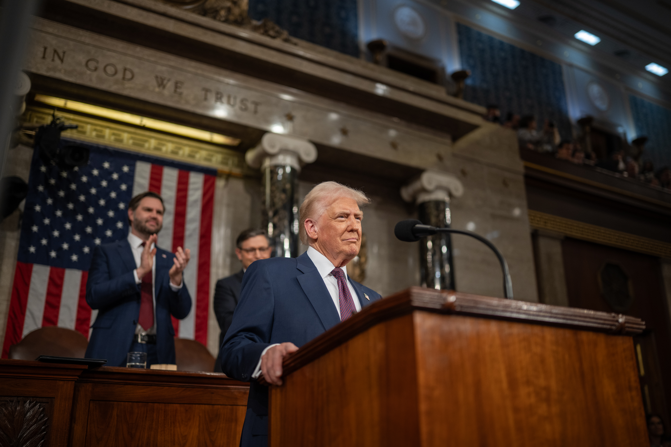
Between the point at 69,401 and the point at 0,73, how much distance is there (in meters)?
2.24

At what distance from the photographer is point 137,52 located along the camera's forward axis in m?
5.53

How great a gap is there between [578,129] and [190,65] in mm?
7595

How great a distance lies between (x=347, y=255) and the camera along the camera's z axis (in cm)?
212

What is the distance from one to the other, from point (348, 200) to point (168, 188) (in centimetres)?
409

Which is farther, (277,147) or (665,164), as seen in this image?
(665,164)

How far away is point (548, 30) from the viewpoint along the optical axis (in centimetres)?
1068

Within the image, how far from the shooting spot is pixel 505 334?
49.9 inches

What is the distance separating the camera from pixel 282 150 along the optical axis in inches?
238

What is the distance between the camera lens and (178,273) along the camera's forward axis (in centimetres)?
354

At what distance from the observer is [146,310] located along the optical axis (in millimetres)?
3570

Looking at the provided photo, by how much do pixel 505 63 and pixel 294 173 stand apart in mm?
5624

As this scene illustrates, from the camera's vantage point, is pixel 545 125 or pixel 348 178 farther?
pixel 545 125

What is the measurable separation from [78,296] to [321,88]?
3296 mm

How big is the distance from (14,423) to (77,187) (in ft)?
11.4

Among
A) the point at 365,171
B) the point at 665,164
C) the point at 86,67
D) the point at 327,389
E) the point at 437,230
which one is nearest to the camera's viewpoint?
the point at 327,389

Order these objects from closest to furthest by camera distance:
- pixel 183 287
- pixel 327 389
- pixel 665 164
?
pixel 327 389 < pixel 183 287 < pixel 665 164

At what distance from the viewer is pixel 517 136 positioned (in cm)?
883

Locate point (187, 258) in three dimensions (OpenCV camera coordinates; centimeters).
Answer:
(-90, 21, 353)

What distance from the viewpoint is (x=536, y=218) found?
8.45 m

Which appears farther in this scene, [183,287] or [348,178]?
[348,178]

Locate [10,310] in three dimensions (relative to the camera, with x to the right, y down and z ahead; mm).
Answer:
(-2710, 729, 4840)

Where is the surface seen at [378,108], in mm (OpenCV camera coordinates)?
(509, -1354, 6852)
